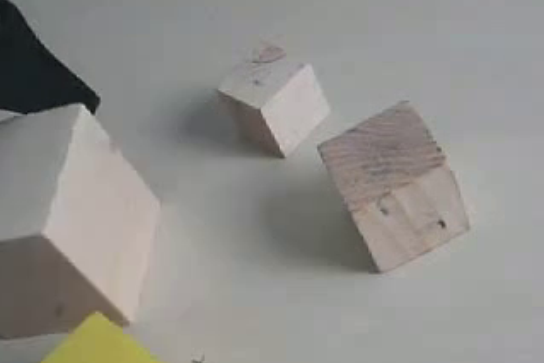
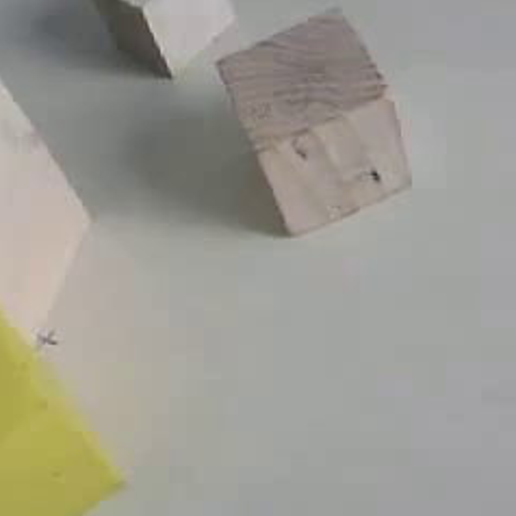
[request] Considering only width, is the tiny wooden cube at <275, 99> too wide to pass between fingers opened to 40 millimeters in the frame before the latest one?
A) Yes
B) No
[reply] A
